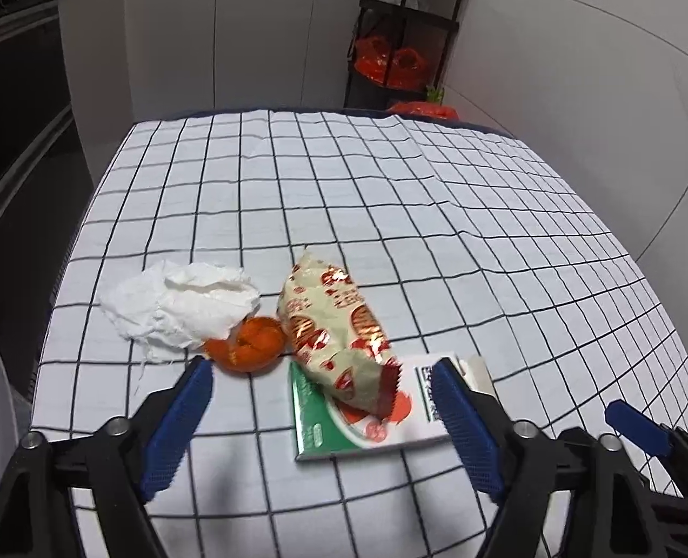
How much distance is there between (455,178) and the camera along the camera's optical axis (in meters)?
0.385

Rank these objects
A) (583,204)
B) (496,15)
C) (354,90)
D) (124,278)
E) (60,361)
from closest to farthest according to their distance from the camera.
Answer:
(60,361) → (124,278) → (583,204) → (496,15) → (354,90)

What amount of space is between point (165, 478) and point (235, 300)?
0.143 metres

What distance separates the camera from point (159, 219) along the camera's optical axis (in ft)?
0.837

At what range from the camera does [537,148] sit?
632 millimetres

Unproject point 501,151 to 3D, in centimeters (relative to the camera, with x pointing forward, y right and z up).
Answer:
(49.0, 27.2, 21.5)

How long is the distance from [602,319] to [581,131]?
1.521 feet

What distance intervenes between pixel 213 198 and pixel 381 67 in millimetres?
870

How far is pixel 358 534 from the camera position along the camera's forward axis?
0.136 metres

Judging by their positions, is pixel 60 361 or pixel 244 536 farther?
pixel 60 361

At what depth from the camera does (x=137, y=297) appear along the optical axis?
19.6 centimetres

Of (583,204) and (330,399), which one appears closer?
(330,399)

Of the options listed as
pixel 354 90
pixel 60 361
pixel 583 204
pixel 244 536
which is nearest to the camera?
pixel 244 536

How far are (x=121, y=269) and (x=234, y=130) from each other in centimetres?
24.0

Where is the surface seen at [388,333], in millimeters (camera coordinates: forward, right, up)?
(224, 31, -37)

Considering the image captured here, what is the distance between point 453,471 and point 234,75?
4.437 ft

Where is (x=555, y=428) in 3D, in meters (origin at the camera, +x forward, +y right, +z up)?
(0.190, 0.157, -0.110)

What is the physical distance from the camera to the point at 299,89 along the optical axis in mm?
1168

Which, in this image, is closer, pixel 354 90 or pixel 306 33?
pixel 306 33

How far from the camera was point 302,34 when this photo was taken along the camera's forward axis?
984 millimetres

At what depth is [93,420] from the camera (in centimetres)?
14.0

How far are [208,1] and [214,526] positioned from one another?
135.2cm

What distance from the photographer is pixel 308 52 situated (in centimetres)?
104.9
